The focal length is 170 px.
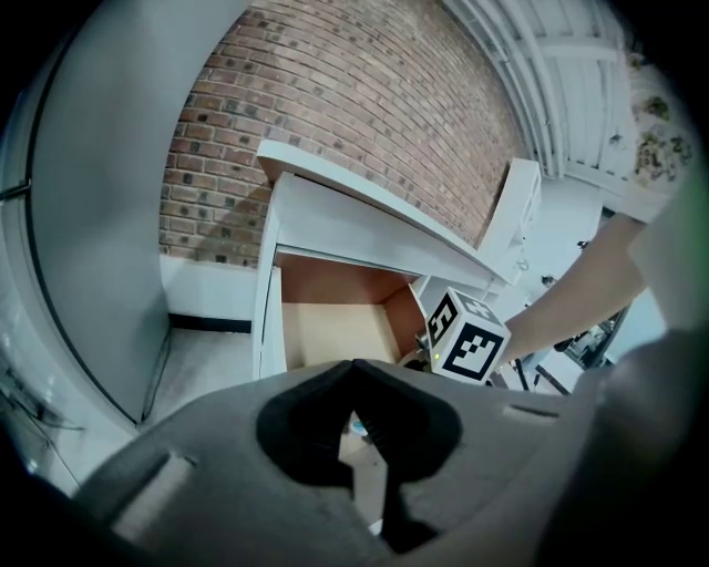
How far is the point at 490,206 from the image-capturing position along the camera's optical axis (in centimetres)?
125.7

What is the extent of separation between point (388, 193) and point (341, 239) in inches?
3.61

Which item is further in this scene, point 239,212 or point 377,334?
point 239,212

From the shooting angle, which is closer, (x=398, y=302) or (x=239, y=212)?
(x=398, y=302)

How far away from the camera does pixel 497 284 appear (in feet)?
2.247

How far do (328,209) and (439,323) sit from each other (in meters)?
0.188

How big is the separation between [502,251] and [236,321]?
1.986 metres

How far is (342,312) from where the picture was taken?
14.45 inches

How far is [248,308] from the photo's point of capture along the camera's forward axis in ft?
2.367

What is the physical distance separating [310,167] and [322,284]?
201 millimetres

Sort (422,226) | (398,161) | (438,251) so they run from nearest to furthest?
(422,226)
(438,251)
(398,161)

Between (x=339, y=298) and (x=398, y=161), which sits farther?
(x=398, y=161)

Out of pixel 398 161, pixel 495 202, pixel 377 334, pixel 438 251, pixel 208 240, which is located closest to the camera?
pixel 438 251

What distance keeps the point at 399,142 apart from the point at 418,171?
7.66 inches

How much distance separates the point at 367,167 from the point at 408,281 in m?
0.612

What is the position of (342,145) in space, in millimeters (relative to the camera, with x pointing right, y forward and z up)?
(-39, 587, 577)

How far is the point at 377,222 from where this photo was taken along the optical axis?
0.749ft

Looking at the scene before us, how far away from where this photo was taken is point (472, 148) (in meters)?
0.846

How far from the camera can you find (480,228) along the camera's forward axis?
1.346 m

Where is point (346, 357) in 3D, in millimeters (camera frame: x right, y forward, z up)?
(-12, 309, -144)

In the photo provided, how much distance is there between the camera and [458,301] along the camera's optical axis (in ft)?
0.525

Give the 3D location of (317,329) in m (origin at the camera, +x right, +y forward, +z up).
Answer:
(-0.067, 0.312, -0.089)

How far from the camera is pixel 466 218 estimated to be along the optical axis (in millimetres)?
1177
